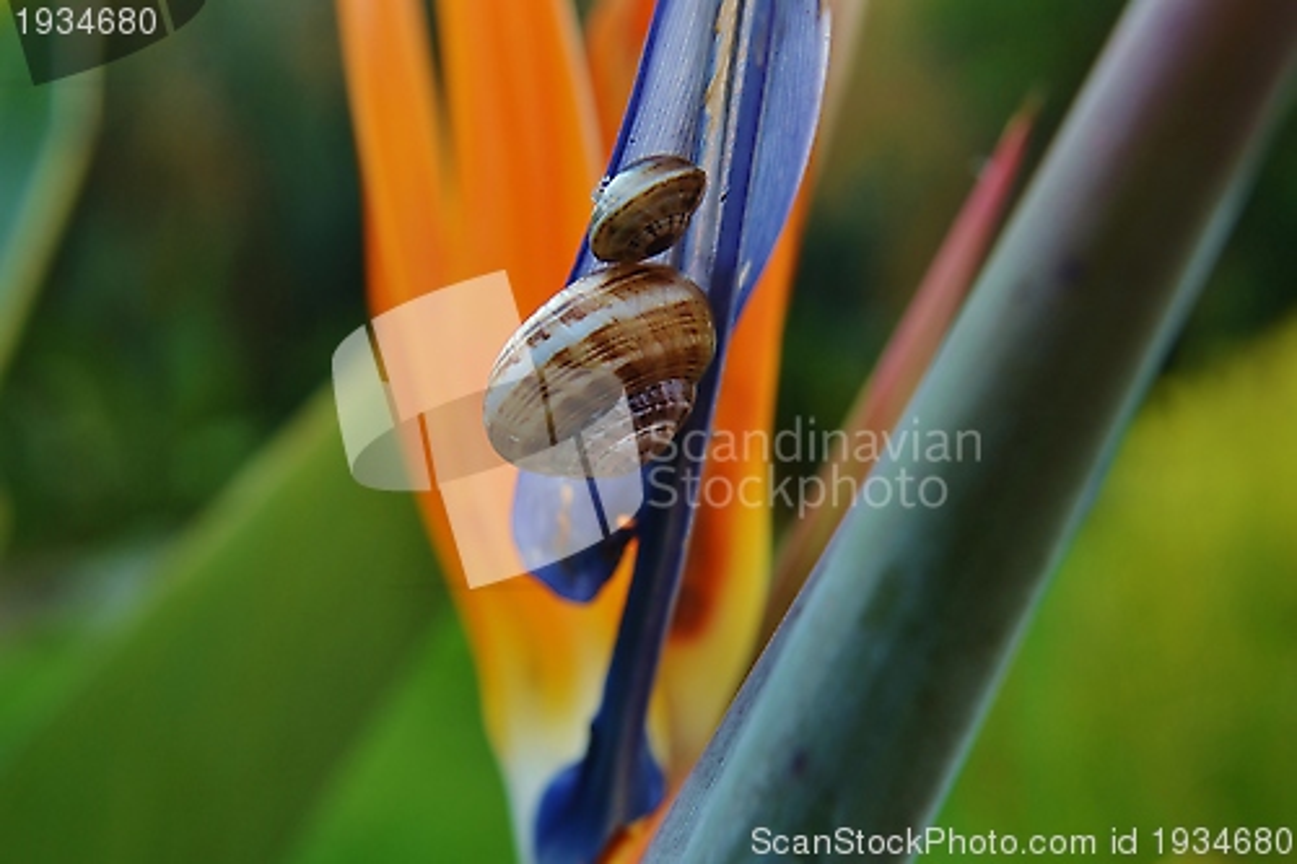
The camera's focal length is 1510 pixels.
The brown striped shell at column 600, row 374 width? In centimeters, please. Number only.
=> 1.6
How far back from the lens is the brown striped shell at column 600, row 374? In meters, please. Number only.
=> 0.092
